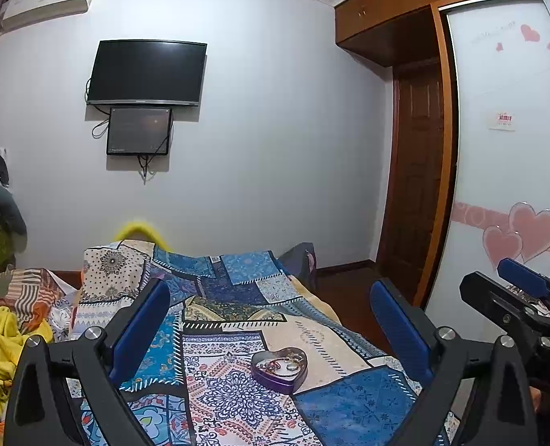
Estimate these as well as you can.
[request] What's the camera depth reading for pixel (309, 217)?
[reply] 1.95 m
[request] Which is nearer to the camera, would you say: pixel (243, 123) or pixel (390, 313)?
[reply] Pixel (390, 313)
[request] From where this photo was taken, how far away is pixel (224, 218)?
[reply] 1.65 m
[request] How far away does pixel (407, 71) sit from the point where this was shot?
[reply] 1.73 m
